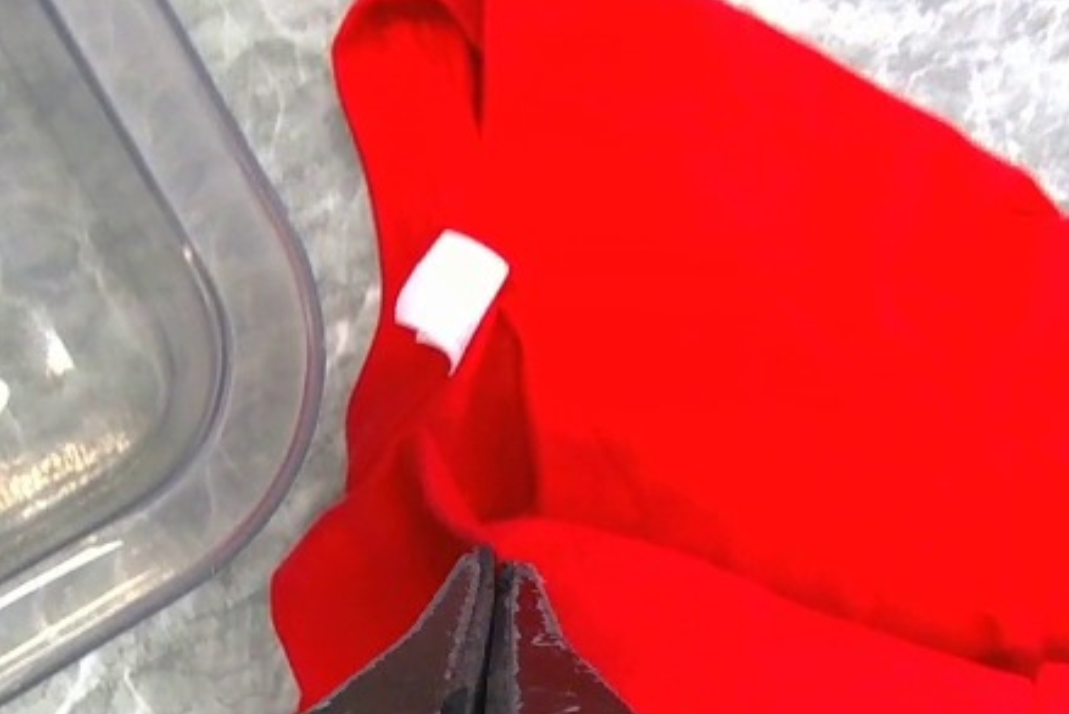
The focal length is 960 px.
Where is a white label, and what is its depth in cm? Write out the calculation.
Pixel: (449, 293)
Endpoints: (422, 341), (477, 241)
Size in pixels = √((477 - 422)² + (341 - 241)²) = 114 px
Real size ≈ 2.7 cm
Depth = focal length · real size / size in pixels = 960 · 2.7 / 114 = 22.7 cm
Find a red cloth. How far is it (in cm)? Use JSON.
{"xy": [887, 461], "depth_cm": 27.9}
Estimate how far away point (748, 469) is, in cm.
26.3
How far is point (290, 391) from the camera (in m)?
0.232
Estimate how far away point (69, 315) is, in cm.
21.6
